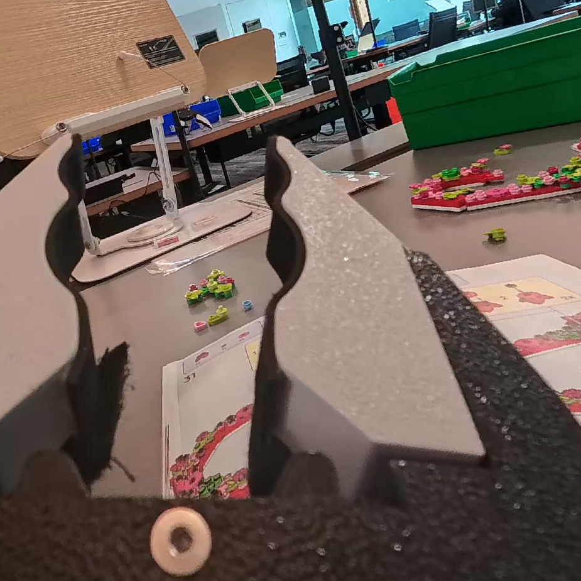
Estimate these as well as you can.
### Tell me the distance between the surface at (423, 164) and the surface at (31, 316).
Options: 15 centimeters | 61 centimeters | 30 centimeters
61 centimeters

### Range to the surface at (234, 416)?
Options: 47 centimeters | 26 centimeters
26 centimeters

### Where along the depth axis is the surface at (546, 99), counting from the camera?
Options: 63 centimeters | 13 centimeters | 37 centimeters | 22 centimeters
63 centimeters

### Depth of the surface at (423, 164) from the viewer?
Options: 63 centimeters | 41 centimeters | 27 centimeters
63 centimeters

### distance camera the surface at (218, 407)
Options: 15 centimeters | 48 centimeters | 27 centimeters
27 centimeters

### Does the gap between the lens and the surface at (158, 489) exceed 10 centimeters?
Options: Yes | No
Yes

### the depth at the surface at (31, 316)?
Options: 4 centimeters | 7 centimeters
7 centimeters

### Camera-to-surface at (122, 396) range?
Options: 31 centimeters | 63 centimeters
31 centimeters

